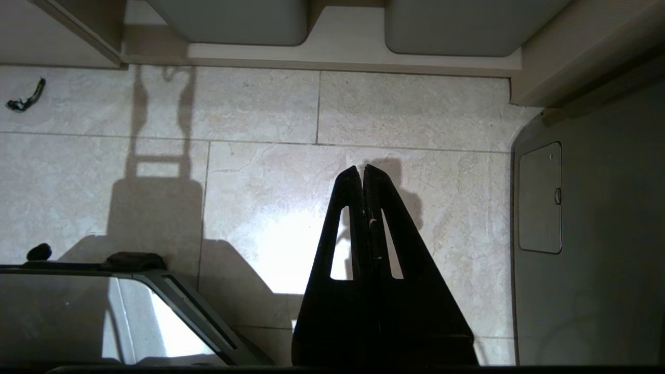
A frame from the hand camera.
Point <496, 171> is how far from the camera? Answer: 578 millimetres
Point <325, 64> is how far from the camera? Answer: 575 millimetres
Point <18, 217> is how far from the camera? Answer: 578 millimetres
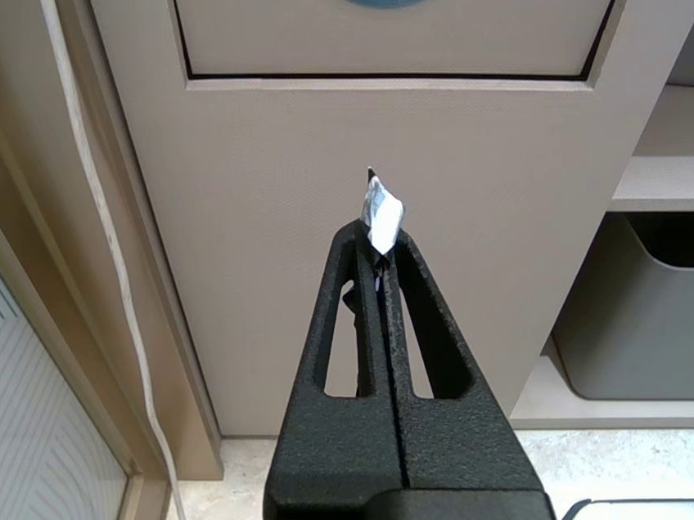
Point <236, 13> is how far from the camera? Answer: 342 millimetres
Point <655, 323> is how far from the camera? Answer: 620 millimetres
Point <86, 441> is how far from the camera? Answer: 486 millimetres
